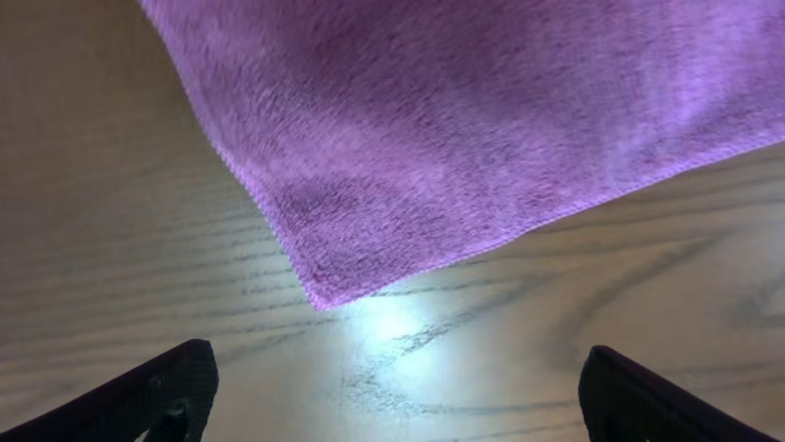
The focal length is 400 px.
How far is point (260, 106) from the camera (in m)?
0.148
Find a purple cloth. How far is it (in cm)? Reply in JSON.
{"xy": [423, 124], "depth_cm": 14.7}
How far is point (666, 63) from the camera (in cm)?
14.8
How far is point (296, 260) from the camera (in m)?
0.163
